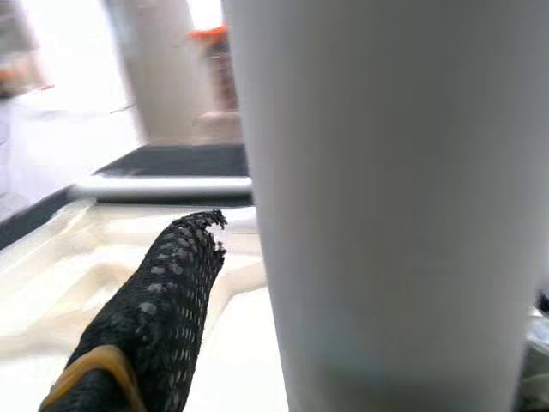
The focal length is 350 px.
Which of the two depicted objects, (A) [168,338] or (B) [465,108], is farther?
(A) [168,338]

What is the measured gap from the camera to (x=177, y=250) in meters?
0.076

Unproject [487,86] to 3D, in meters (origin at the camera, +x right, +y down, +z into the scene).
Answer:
(0.022, -0.012, 0.035)

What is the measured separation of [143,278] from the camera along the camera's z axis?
6.7 centimetres

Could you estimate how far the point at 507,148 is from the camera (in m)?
0.038

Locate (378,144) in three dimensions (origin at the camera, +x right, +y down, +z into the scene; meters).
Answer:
(0.012, -0.007, 0.040)

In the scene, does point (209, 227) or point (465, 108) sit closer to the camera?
point (465, 108)

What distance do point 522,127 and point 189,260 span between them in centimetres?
6.3

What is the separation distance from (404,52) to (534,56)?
12 millimetres

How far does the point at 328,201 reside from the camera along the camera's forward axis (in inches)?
1.83

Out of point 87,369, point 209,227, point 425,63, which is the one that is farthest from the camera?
point 209,227

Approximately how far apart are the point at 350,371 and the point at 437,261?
0.082 ft

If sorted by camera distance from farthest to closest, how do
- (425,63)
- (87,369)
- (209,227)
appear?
(209,227) → (87,369) → (425,63)

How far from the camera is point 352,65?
37mm

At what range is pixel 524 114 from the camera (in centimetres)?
3.7

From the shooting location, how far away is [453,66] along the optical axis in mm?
34

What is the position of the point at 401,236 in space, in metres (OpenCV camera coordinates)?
(0.017, 0.004, 0.045)

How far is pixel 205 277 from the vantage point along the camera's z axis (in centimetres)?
7.8

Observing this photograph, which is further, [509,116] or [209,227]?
[209,227]

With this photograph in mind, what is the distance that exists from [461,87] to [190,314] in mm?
57

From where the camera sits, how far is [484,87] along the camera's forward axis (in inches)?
1.37
